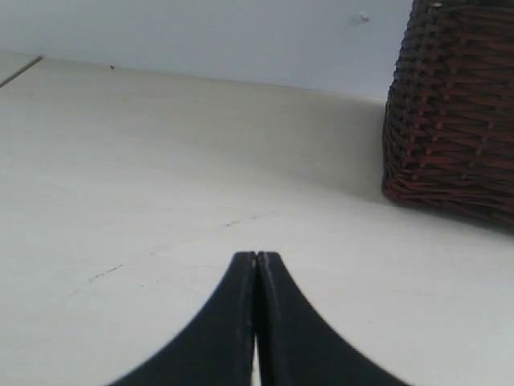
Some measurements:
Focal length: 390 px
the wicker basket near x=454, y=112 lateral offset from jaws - right: 0.18 m
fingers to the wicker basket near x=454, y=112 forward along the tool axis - 0.27 m
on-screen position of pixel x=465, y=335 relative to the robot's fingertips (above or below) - below
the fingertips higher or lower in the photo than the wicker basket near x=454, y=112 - lower
